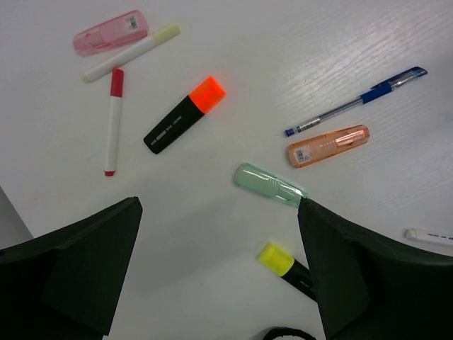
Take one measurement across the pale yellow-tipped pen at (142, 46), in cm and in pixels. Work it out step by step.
Real span ≈ 12.5 cm
Endpoints: (82, 80), (178, 27)
Span in pixels = √((178 - 82)² + (80 - 27)²) = 110 px
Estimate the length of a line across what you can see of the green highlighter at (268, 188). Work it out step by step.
Real span ≈ 2.7 cm
Endpoints: (265, 197), (275, 175)
Span in pixels = √((275 - 265)² + (197 - 175)²) = 24 px
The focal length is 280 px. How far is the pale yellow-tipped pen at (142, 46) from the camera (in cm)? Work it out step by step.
Distance from the camera = focal length · real span / span in pixels = 280 · 12.5 / 110 = 31.8 cm
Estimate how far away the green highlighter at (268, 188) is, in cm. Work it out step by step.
Distance from the camera = focal length · real span / span in pixels = 280 · 2.7 / 24 = 31.5 cm
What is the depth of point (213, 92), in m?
0.292
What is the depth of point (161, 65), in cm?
30.4
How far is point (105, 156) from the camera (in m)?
0.328
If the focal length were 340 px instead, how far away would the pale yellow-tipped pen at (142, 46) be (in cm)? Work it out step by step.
Distance from the camera = focal length · real span / span in pixels = 340 · 12.5 / 110 = 38.6 cm
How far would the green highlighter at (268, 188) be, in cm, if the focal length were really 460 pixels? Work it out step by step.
Distance from the camera = focal length · real span / span in pixels = 460 · 2.7 / 24 = 51.8 cm
